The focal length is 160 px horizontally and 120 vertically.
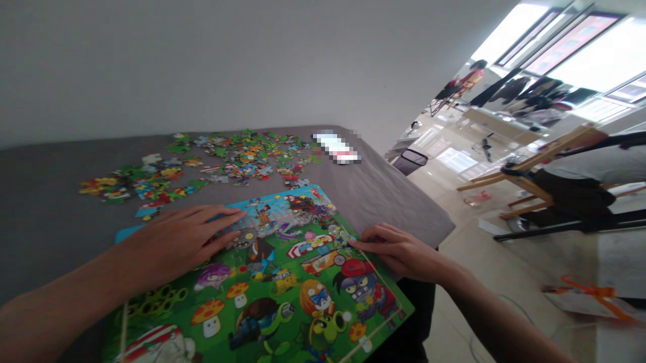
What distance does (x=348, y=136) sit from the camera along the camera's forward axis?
500mm

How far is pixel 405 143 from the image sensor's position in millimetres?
1365

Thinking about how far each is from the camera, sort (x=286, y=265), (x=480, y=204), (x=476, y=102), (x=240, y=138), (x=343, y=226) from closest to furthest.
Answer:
(x=286, y=265)
(x=343, y=226)
(x=240, y=138)
(x=480, y=204)
(x=476, y=102)

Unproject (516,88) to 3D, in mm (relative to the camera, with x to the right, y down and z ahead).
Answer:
(3282, -2168, 2811)

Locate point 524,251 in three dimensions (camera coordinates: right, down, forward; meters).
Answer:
(1.392, 0.650, 1.147)

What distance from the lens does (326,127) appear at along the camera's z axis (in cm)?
50.2

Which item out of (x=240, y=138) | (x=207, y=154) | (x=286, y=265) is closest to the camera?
(x=286, y=265)

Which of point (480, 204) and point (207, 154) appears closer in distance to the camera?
point (207, 154)

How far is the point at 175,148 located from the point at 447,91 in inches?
155.89

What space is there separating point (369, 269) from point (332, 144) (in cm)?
38.3

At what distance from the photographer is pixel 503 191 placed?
1571 mm

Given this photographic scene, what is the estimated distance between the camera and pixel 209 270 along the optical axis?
203 millimetres

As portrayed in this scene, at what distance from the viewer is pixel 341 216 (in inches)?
12.01

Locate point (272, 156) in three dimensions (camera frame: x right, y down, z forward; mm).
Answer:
(-128, -81, 374)

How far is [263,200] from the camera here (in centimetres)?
29.1

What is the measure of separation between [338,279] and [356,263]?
0.04 m

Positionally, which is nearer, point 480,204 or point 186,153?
point 186,153

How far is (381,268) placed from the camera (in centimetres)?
25.0

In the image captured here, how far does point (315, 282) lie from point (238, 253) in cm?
11.7

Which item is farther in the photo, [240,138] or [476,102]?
[476,102]

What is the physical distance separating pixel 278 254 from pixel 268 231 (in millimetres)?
48

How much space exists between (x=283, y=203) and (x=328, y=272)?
0.16 m

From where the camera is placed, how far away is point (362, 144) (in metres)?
0.49
